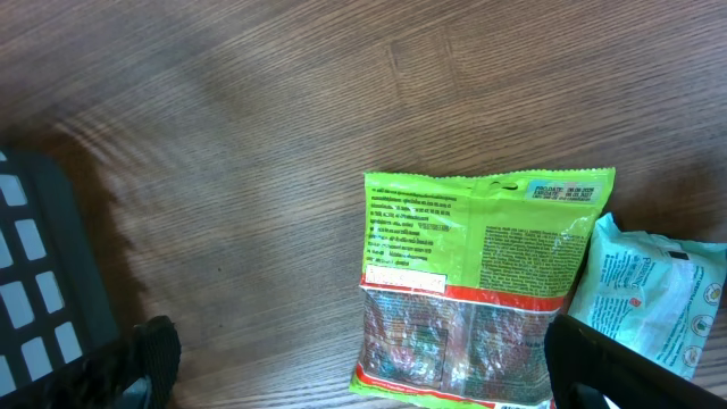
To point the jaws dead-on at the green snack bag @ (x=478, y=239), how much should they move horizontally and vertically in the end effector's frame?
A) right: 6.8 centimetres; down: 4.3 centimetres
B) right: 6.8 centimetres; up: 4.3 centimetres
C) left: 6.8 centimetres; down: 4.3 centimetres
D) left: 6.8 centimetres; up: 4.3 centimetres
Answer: A
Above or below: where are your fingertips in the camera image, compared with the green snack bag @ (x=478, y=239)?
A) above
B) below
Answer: B
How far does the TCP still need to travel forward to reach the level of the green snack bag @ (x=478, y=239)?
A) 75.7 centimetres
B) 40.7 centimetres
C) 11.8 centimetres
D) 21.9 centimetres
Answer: C
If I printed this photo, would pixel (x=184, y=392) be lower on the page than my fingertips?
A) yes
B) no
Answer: A
